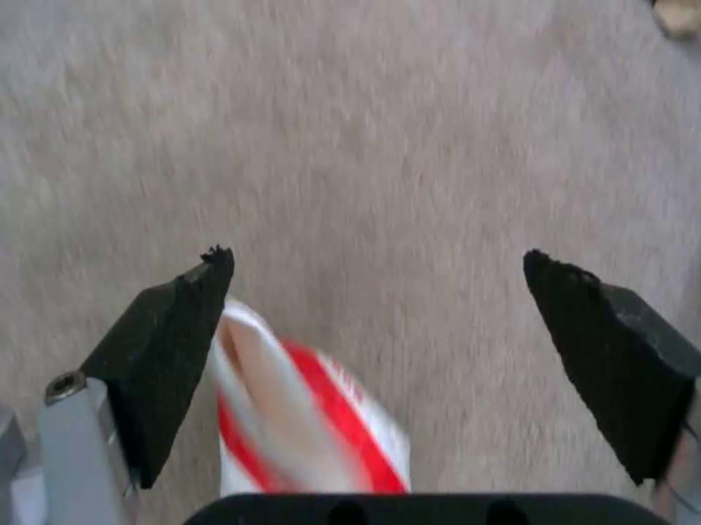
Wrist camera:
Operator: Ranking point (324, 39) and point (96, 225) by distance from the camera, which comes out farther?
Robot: point (324, 39)
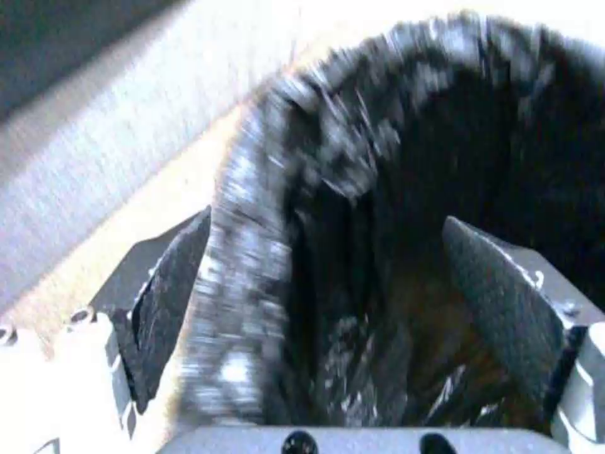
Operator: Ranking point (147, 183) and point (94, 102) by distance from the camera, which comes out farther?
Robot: point (147, 183)
